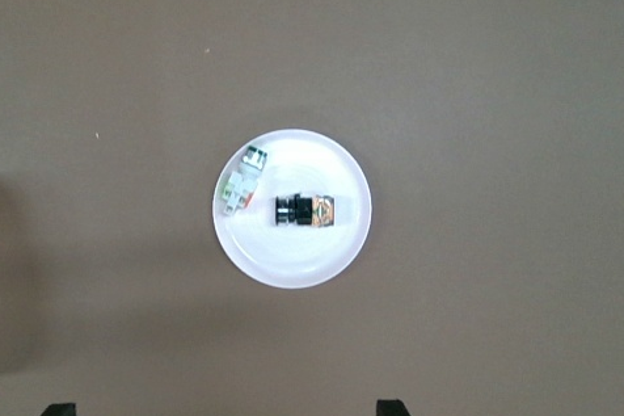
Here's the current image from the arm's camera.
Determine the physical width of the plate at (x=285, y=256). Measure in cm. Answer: 18.4 cm.
